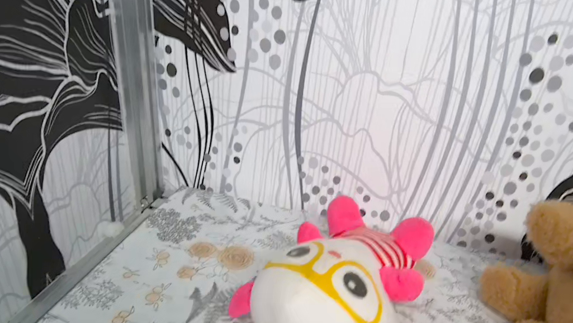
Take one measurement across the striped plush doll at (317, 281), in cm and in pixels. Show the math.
True size ≈ 11.1 cm
Edge pixels: (274, 260), (398, 320)
Size in pixels = √((398 − 274)² + (320 − 260)²) = 138 px
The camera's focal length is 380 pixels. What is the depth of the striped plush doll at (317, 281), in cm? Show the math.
Depth = focal length × true size ÷ size in pixels = 380 × 11.1 ÷ 138 = 30.6 cm
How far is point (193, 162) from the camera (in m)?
0.556
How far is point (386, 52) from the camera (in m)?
0.435
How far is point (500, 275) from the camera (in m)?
0.403
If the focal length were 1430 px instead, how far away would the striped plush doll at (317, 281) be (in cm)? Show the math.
Depth = focal length × true size ÷ size in pixels = 1430 × 11.1 ÷ 138 = 115.0 cm
